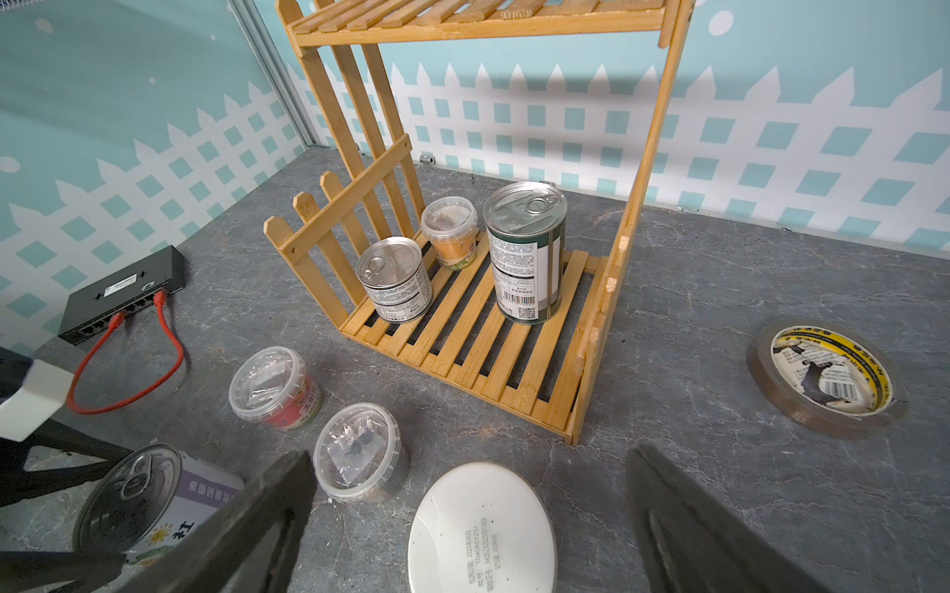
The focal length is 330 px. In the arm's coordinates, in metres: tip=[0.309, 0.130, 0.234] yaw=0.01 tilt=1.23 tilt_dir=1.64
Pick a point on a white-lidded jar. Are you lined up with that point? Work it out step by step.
White-lidded jar: at (482, 529)
Spot straight below the gripper: (502, 552)
Offset right in the image ≈ -0.012 m
Offset up in the image ≈ 0.010 m
Image right, in the arm's axes = (cos(yaw), sin(yaw)) = (cos(0.01), sin(0.01)) = (1.000, 0.010)
Image up, in the arm's axes = (-sin(yaw), cos(yaw)) = (-0.010, 1.000)
Move = offset right × image right + offset up × image up = -0.012 × (1.000, 0.010) + 0.010 × (-0.010, 1.000) = (-0.012, 0.010) m
Target = tip + move = (0.309, 0.130) + (-0.012, 0.010) = (0.297, 0.140) m
Distance to move = √((-0.012)² + 0.010²) = 0.016 m
Lined up (within 0.02 m)? 0.016 < 0.02, so yes
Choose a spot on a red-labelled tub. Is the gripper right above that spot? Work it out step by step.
Red-labelled tub: at (272, 387)
Spot straight below the gripper: (502, 552)
Offset right in the image ≈ -0.222 m
Offset up in the image ≈ 0.129 m
Image right, in the arm's axes = (cos(yaw), sin(yaw)) = (cos(0.01), sin(0.01)) = (1.000, 0.010)
Image up, in the arm's axes = (-sin(yaw), cos(yaw)) = (-0.010, 1.000)
Move = offset right × image right + offset up × image up = -0.222 × (1.000, 0.010) + 0.129 × (-0.010, 1.000) = (-0.223, 0.127) m
Target = tip + move = (0.309, 0.130) + (-0.223, 0.127) = (0.086, 0.257) m
Distance to move = √((-0.223)² + 0.127²) = 0.257 m
Lined up (within 0.02 m)? 0.257 ≥ 0.02, so no
